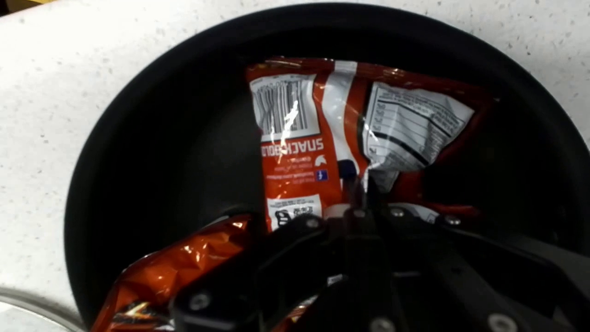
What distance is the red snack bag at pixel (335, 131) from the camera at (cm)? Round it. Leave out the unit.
16
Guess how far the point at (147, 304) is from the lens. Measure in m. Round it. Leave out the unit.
0.19
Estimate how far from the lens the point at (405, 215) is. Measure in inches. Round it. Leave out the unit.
5
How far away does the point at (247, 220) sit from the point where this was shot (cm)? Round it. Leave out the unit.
22
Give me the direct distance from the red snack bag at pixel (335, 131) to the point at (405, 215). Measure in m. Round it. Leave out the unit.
0.05
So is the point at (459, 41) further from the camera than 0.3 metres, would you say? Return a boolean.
false
